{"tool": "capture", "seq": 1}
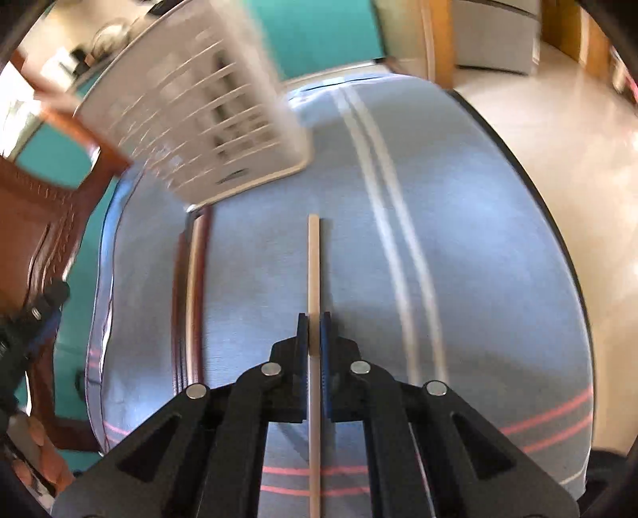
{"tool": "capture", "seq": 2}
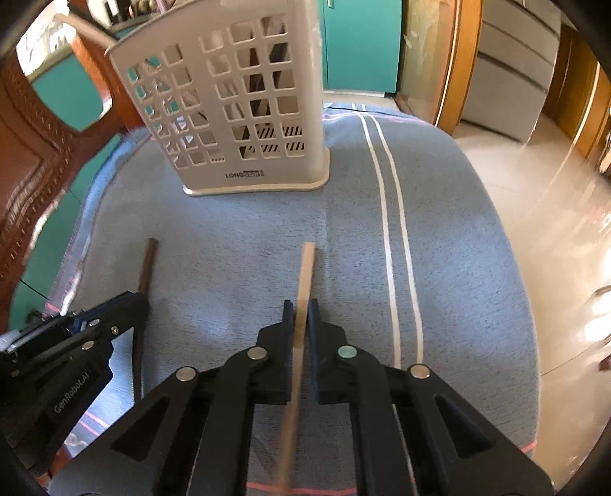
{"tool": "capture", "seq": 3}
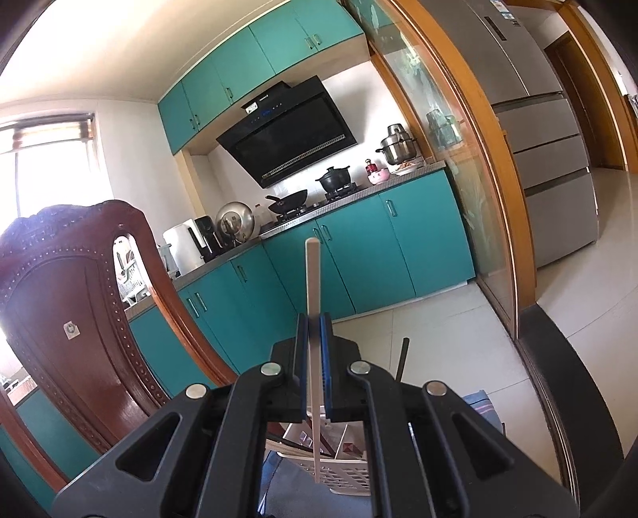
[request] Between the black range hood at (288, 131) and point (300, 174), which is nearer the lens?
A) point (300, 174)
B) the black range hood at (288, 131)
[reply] B
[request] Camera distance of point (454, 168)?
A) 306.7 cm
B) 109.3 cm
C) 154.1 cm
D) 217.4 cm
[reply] B
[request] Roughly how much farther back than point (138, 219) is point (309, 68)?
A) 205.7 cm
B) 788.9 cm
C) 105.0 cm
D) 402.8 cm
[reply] C
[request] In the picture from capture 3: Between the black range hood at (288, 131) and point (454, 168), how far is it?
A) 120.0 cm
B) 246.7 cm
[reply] A
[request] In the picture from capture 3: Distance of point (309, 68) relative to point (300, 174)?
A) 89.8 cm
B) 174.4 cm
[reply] A
